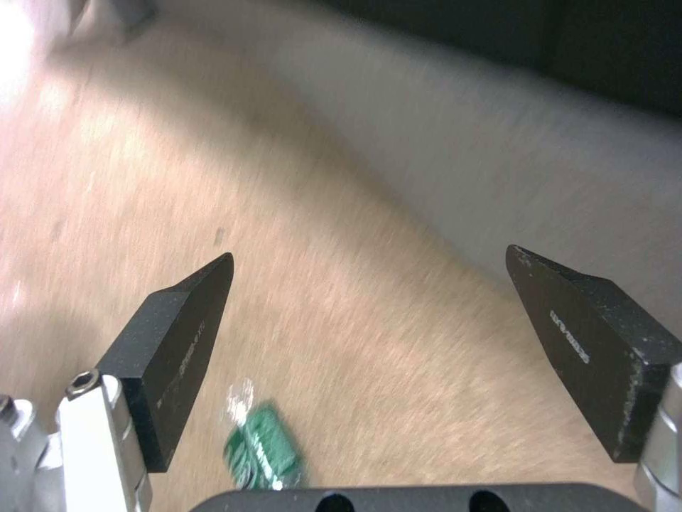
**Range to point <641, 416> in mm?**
It's about 78 millimetres away.

